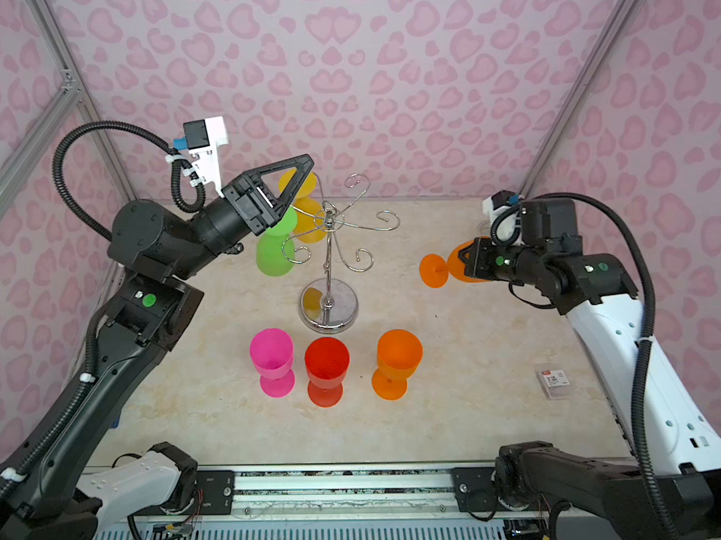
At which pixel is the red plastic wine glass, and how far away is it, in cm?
(327, 359), 75.2 cm
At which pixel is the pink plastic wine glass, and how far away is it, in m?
(272, 351), 0.793 m
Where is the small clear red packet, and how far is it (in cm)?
(556, 383), 85.0 cm
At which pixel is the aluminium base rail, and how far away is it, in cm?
(422, 503), 73.9 cm
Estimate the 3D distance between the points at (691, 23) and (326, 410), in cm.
99.2
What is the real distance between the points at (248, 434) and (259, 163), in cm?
70.1
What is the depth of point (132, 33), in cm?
88.7
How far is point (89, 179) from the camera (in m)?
1.04
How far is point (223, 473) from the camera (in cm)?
76.2
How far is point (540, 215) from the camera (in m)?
0.56
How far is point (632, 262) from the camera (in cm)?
51.2
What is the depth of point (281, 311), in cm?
99.9
